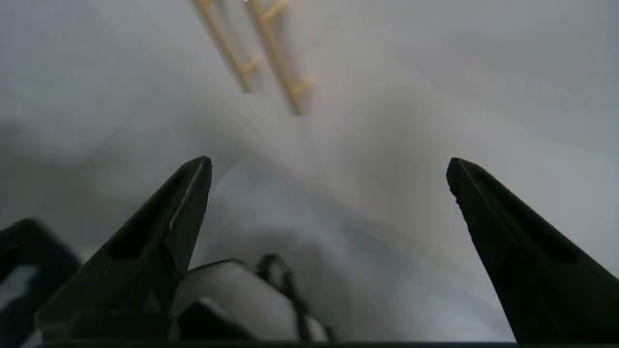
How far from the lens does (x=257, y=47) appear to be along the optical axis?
48.0cm

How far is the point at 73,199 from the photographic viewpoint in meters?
0.748

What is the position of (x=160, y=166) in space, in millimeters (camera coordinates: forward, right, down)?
(898, -421, -16)

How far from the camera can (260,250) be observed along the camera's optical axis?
0.893 metres

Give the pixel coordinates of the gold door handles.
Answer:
(274, 54)

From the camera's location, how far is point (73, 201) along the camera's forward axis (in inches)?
29.63

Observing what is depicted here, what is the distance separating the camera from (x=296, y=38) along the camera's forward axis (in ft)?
1.353

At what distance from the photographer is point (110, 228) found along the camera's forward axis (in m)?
0.856

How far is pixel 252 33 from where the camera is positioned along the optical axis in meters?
0.462

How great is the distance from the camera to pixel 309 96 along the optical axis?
510 millimetres

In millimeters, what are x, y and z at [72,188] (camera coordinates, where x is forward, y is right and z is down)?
(737, -555, 37)
